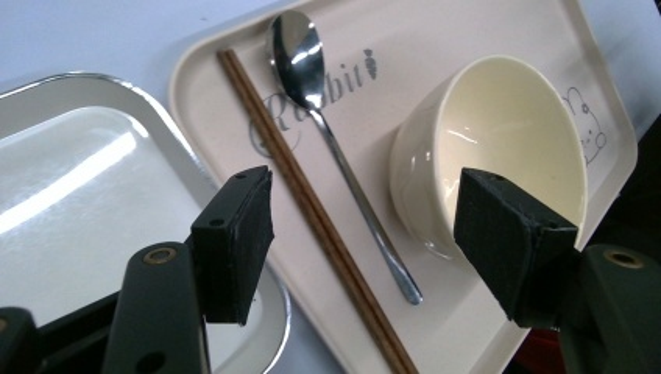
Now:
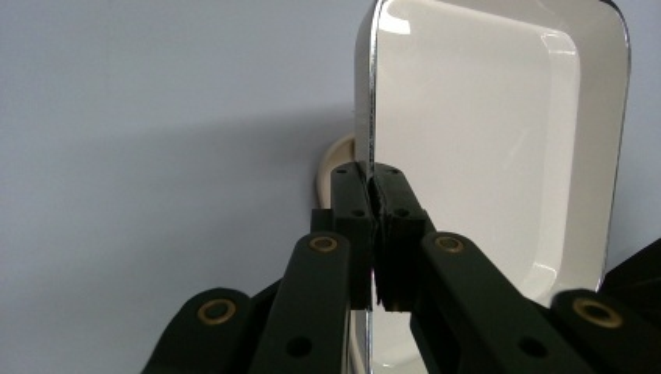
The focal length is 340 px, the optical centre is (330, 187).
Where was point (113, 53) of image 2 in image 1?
out of view
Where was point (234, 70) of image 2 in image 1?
out of view
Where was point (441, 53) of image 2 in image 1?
out of view
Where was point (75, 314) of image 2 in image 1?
out of view
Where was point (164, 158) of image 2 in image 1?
out of view
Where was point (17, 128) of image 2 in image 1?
out of view
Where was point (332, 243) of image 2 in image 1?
on the gripper
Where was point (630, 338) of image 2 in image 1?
on the gripper
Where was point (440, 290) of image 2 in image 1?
on the gripper
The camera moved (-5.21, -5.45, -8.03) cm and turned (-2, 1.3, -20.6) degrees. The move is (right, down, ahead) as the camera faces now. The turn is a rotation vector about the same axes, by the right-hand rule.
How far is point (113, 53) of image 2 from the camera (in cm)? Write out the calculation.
Same point in image 1: out of view, so can't triangulate
Depth by eye ≈ 17.9 cm
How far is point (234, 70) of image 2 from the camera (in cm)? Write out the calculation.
Same point in image 1: out of view, so can't triangulate
Depth by eye ≈ 20.9 cm
